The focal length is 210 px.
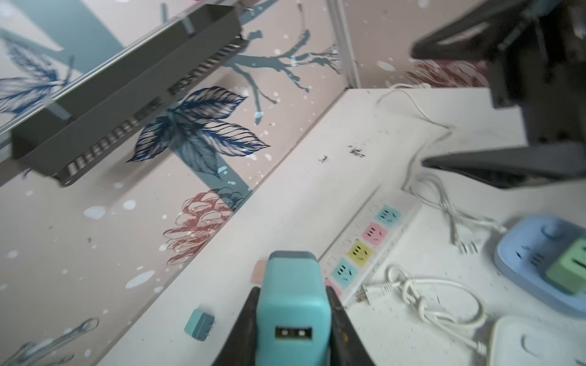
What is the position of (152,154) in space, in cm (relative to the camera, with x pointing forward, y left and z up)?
(50.1, 33.9, 5.4)

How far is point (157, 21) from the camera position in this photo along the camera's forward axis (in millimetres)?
442

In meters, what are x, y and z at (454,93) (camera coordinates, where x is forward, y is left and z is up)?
(0.540, -0.427, 0.208)

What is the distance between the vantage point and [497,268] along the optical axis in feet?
0.953

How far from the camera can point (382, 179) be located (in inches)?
18.53

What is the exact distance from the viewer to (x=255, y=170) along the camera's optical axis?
2.249ft

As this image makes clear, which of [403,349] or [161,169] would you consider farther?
[161,169]

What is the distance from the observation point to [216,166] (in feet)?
1.986

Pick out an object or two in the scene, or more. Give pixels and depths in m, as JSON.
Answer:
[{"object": "teal plug", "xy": [292, 314], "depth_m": 0.071}, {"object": "white power strip", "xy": [364, 250], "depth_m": 0.358}]

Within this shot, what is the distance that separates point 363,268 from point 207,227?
475 millimetres

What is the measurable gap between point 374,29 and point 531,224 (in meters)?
0.620

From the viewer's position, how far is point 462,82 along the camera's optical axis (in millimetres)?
586

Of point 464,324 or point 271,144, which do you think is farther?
point 271,144

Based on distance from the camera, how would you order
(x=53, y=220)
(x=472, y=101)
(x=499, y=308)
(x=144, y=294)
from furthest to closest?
(x=144, y=294), (x=472, y=101), (x=53, y=220), (x=499, y=308)

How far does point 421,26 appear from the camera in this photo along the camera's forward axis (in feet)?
1.823

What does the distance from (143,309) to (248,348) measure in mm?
701

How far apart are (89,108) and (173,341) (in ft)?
1.520

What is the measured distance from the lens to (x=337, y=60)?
0.779 metres
